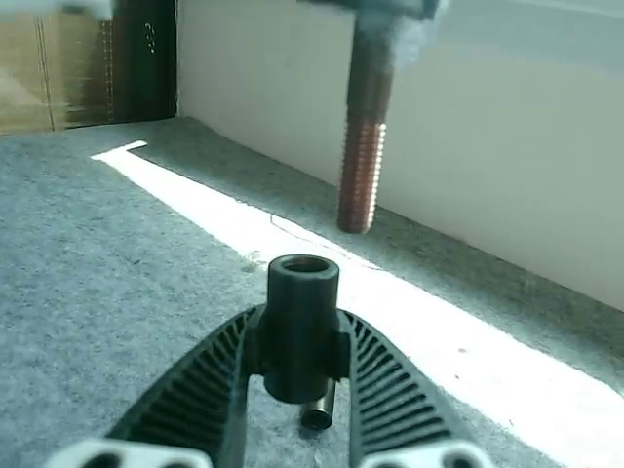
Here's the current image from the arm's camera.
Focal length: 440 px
What depth does the camera see the point at (x=486, y=237) at in centimeters? Digits only.
=> 48.9
What depth does the camera see the point at (x=421, y=433) at in centimeters? Digits only.
=> 8.0
What depth does the camera see the point at (x=413, y=164) at in centimeters? Digits only.
=> 51.9
